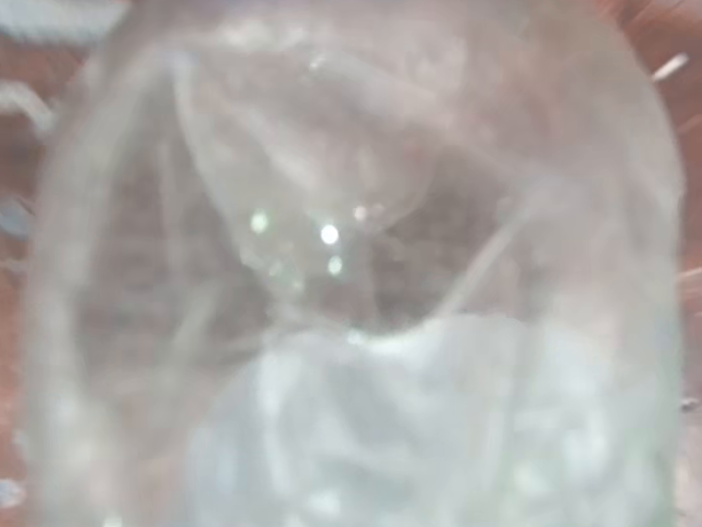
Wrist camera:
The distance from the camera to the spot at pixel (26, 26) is 4.8 inches.
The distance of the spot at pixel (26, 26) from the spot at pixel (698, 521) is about 6.5 inches.
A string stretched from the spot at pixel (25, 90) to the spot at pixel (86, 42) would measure 0.5 inches.
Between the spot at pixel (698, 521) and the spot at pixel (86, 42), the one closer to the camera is the spot at pixel (86, 42).
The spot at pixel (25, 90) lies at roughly 5.0 inches from the camera.
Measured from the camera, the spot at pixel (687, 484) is 5.6 inches away.
